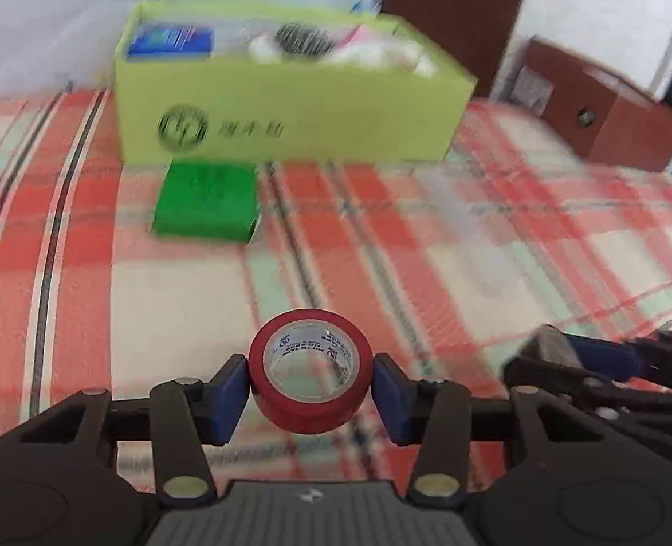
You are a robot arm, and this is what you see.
Tell me the distance between the camera and point (636, 375). Use cm. Round it. Say it as you would aloud.
Answer:
seventeen centimetres
Please report how much more distance separates the camera from point (366, 277) than from point (80, 413). Use cm. Round it. Say it as you would aloud.
Answer:
eighteen centimetres
distance from camera to point (625, 107) in cm? Round it. Say it as you would aloud.
Answer:
forty-two centimetres
Camera distance of point (188, 89) in cm? Round it. Say it as you would aloud.
Answer:
twenty-five centimetres
how far between point (636, 375) and point (366, 277)
Use cm. Round it. Say it as you would aloud.
Answer:
seventeen centimetres
Tell me if point (386, 377) is beyond 20 centimetres from the camera.
Answer:
no
